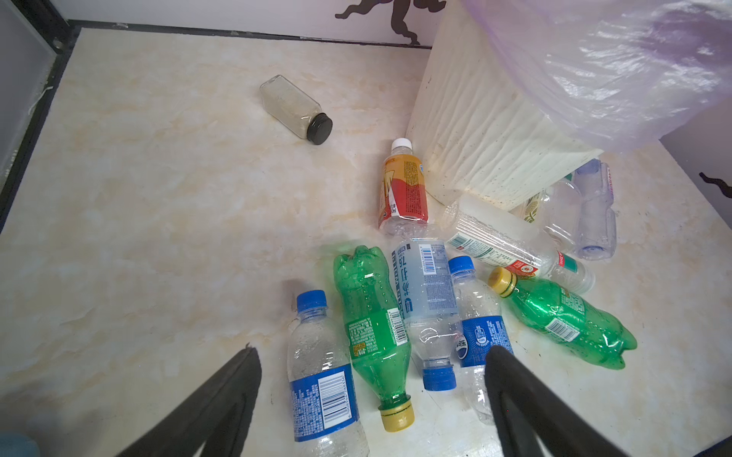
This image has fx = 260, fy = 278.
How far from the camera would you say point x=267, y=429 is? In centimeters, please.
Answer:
Close to 23.7 centimeters.
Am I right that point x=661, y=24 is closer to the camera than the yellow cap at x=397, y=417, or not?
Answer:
Yes
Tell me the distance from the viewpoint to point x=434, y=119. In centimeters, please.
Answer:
Estimated at 31.3 centimeters.
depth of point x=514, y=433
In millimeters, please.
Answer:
Depth: 79 millimeters.
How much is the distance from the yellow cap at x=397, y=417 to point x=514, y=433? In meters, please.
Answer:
roughly 0.179 meters
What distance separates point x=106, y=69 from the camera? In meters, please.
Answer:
It's 0.371 meters away.
